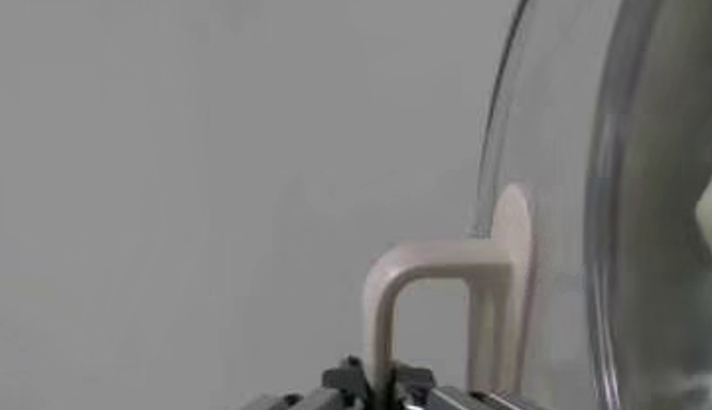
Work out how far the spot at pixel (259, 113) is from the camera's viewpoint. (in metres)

0.521 m

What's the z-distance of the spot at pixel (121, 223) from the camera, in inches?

20.9 in

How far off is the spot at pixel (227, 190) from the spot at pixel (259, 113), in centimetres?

6.7 cm

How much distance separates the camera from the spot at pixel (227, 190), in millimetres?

526 mm

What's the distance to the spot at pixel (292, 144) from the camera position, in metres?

0.522 m

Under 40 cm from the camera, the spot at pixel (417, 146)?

no

